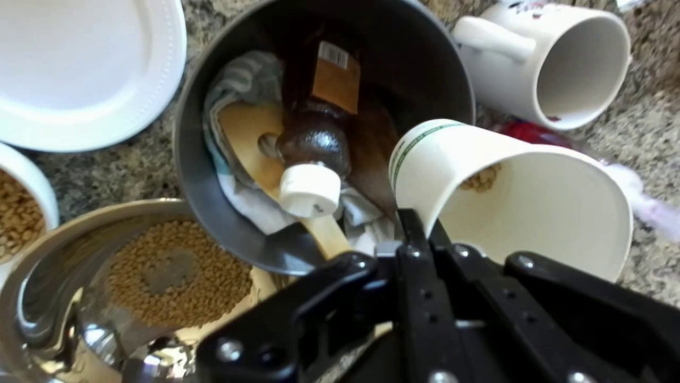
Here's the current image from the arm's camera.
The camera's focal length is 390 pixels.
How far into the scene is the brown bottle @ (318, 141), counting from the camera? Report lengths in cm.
Approximately 26 centimeters.
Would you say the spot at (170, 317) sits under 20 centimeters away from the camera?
No.
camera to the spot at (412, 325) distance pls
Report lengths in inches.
Approximately 3 inches.
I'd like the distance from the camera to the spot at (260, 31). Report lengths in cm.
Approximately 26 centimeters.
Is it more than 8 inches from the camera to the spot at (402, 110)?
Yes.
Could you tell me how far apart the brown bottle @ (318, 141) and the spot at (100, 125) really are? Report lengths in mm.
Approximately 186 millimeters.
